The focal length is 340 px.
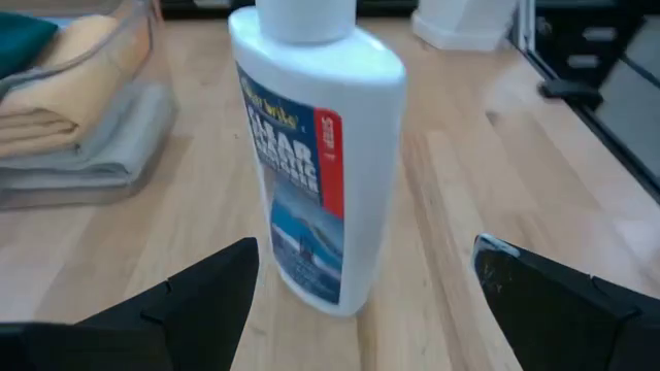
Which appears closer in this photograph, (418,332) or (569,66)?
(418,332)

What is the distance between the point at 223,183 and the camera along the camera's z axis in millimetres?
262

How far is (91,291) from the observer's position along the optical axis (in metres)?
0.20

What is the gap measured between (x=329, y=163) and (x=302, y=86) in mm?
26

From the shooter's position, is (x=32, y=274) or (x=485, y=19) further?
(x=485, y=19)

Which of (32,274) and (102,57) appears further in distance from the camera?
(102,57)

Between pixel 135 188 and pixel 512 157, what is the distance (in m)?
0.31

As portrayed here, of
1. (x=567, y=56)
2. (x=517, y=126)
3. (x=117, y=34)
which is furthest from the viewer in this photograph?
(x=567, y=56)

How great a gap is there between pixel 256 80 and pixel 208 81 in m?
0.31

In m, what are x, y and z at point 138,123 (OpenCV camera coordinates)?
(-0.152, -0.052, 0.259)

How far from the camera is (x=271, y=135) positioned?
11.3 cm

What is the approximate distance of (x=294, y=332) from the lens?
0.602ft

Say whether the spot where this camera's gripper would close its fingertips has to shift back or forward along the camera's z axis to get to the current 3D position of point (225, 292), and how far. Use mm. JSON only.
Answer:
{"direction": "back", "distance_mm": 27}

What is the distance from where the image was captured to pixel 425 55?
0.42 m

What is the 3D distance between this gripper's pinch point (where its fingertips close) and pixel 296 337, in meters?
0.10

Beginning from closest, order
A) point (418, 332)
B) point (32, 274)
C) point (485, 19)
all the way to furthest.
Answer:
point (418, 332), point (32, 274), point (485, 19)

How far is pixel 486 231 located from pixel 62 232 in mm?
294

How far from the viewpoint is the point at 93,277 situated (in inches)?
8.09

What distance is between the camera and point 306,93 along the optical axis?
9.2cm

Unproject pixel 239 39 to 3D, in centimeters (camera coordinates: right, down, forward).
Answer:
(-2.8, -4.5, 9.9)

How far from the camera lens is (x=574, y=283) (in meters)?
0.07

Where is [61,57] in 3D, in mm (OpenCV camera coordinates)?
(-199, -97, 242)

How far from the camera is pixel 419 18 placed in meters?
0.44

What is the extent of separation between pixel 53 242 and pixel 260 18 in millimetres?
229

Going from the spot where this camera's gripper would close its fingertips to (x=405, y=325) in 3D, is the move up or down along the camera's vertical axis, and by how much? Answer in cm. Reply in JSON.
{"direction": "down", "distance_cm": 5.7}

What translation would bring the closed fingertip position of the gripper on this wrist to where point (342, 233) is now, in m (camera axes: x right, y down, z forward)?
(-0.006, -0.002, 0.021)

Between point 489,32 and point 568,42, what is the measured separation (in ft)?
0.70
